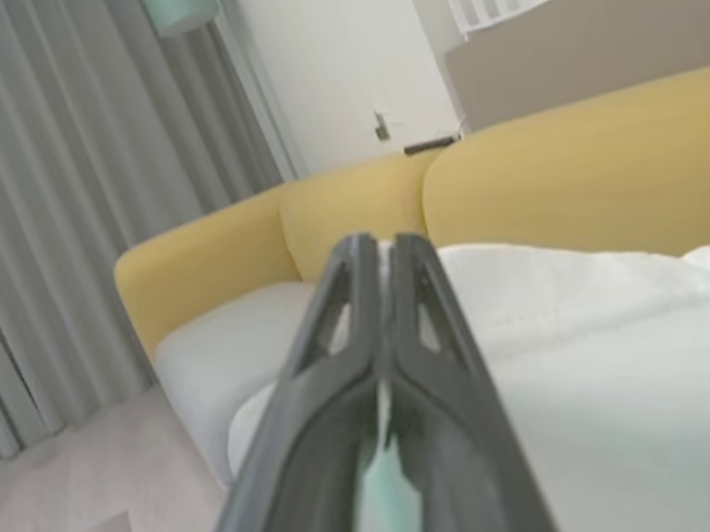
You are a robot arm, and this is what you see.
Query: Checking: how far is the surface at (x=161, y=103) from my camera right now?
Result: Looks like 3.53 m.
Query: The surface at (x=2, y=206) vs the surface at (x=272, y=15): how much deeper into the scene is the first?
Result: by 0.47 m
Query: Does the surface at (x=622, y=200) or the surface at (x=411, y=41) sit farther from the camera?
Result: The surface at (x=411, y=41) is further.
